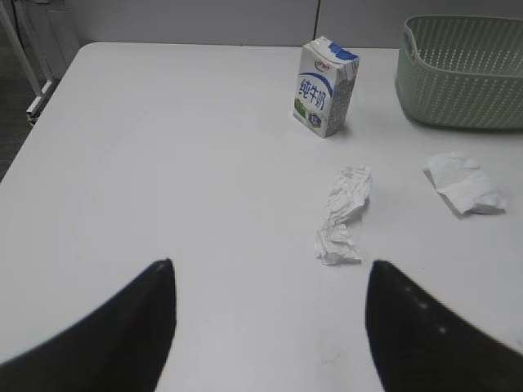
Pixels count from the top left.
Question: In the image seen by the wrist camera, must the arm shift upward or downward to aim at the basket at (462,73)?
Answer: up

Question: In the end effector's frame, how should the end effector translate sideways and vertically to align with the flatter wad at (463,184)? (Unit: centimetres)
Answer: 22.5 to the right and 9.0 down

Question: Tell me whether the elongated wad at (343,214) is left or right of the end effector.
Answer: right

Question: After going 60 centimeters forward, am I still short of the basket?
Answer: No

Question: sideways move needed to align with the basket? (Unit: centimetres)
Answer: 22.6 to the right

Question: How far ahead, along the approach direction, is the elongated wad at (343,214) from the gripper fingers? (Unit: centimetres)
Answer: 28.3

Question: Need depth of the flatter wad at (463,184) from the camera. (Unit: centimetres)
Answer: 46.3

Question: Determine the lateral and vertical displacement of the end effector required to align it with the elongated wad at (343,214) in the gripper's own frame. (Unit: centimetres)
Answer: 8.0 to the right and 10.5 down

